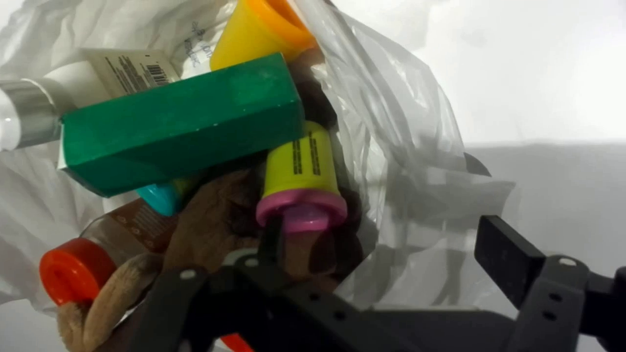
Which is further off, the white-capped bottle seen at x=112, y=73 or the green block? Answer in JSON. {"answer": "white-capped bottle"}
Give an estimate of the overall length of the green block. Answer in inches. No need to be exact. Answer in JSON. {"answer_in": 4}
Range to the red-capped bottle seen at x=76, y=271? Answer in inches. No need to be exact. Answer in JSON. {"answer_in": 8}
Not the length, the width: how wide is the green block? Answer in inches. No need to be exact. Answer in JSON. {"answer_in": 2}
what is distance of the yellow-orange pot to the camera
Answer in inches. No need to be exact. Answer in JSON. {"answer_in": 7}
